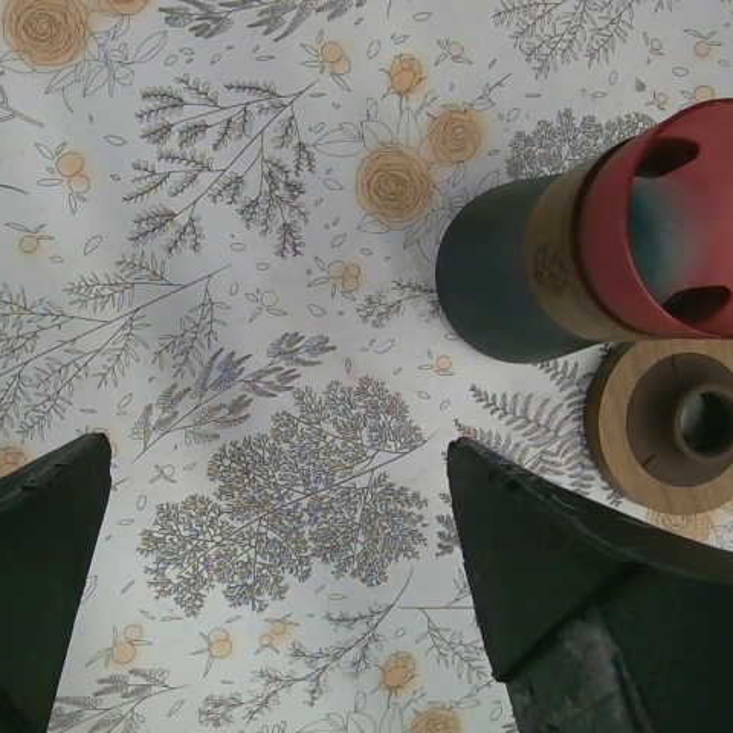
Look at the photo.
Laterally, the red-rimmed cup lies away from the gripper tips by 14.6 centimetres to the right.
